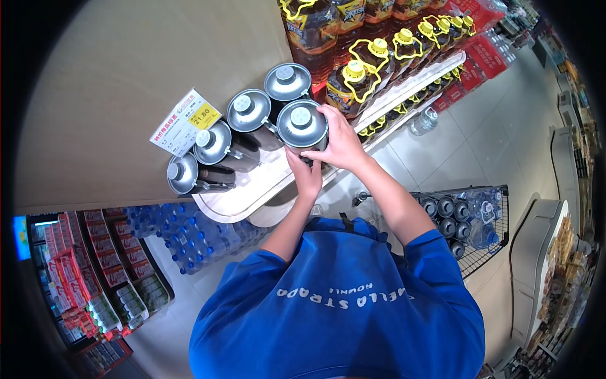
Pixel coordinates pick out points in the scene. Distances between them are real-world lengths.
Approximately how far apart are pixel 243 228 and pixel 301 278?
754mm

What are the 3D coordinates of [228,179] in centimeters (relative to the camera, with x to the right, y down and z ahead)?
(-27.1, -6.3, 60.6)

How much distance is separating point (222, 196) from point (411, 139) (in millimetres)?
1498

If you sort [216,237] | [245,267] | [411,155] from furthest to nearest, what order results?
[411,155] → [216,237] → [245,267]

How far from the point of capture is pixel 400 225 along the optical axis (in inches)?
14.58

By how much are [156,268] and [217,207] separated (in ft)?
6.087

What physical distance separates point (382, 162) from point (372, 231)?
1061mm

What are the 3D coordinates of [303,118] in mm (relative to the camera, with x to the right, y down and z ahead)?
(-12, -149, 342)

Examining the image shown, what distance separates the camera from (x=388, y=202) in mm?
370

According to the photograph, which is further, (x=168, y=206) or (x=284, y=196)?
(x=284, y=196)

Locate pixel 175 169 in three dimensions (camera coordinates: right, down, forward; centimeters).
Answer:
(-30.0, -6.4, 35.4)

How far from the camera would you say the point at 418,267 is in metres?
0.300

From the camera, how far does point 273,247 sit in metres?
0.447

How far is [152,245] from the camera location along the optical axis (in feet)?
5.106

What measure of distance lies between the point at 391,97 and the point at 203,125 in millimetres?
593

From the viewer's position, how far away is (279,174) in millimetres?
608

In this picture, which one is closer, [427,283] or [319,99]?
[427,283]

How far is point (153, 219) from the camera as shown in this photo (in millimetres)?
706

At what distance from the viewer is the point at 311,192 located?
48.7 centimetres

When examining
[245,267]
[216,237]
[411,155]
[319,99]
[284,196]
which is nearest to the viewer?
[245,267]

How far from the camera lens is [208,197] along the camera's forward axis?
0.620 meters

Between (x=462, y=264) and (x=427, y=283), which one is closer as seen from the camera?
(x=427, y=283)

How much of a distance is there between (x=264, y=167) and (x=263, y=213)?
0.469 meters
